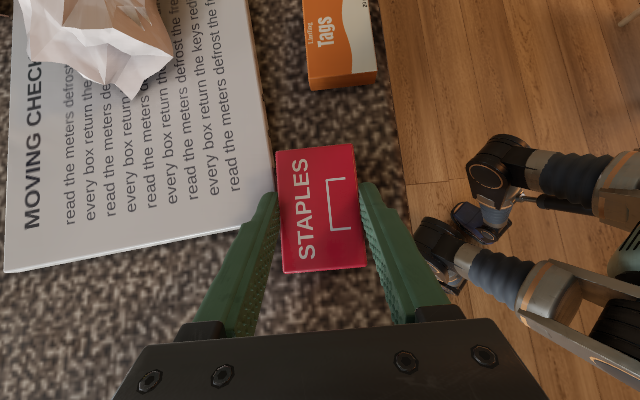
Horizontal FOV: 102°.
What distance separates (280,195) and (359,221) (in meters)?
0.050

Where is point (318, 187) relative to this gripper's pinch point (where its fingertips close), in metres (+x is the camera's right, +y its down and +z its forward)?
(0.000, -0.007, -0.011)

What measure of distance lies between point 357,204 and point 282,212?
0.147 ft

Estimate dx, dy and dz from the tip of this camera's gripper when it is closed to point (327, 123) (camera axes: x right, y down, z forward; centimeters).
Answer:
(0.6, -5.7, 3.0)

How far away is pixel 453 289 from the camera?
88.7 centimetres

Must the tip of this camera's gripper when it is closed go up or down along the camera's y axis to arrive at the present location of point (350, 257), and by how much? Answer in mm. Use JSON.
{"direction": "down", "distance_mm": 33}

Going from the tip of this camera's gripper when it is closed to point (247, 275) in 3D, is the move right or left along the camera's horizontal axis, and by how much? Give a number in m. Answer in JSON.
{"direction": "left", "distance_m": 0.026}

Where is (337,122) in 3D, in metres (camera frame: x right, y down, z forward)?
(0.013, -0.059, 0.197)

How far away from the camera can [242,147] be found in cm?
18.7

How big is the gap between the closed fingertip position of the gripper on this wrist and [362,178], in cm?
4.0

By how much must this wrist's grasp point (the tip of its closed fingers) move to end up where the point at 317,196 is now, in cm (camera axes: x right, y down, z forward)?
(-0.1, -0.1, -1.2)

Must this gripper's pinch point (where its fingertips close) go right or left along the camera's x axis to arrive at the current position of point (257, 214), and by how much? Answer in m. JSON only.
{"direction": "left", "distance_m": 0.033}

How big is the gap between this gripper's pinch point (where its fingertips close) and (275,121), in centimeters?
7.6

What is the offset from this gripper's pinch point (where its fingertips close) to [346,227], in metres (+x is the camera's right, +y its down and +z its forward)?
(0.016, 0.017, -0.016)

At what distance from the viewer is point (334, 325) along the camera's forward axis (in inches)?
6.79

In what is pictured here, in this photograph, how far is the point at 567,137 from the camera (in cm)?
109.1

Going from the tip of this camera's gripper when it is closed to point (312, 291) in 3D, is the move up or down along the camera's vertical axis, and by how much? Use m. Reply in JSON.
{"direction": "down", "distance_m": 0.063}

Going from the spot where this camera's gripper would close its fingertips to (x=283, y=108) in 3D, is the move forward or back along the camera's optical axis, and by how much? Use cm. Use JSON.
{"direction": "forward", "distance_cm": 3.4}

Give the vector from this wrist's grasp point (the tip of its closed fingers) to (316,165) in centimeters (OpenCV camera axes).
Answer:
(-0.2, -2.0, -0.9)

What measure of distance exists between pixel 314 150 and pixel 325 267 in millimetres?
70
